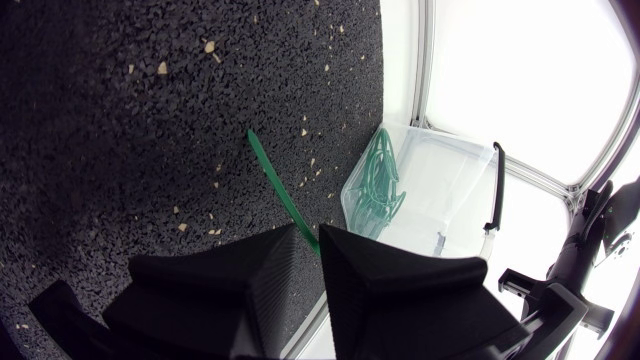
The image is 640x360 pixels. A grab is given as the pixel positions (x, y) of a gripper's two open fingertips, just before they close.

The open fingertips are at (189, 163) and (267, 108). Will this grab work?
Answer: No

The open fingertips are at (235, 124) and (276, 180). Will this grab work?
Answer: No

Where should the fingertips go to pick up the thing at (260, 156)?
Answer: [[229, 179], [284, 138]]

